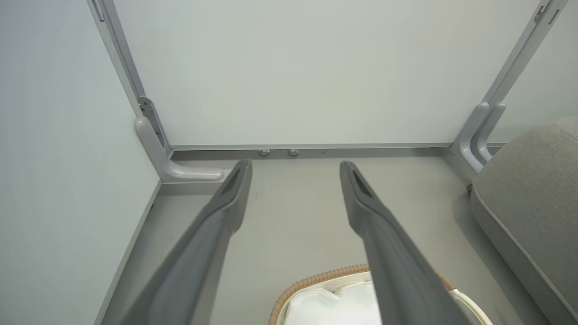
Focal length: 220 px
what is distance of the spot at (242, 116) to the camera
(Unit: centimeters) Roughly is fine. approximately 60 cm
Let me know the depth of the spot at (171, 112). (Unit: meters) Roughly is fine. approximately 0.57 m
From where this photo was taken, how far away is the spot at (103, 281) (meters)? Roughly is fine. approximately 0.34 m
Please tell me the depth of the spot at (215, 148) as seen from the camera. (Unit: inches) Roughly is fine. approximately 26 in
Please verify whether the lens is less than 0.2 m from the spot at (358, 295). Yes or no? no
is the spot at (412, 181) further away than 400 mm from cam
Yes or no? yes
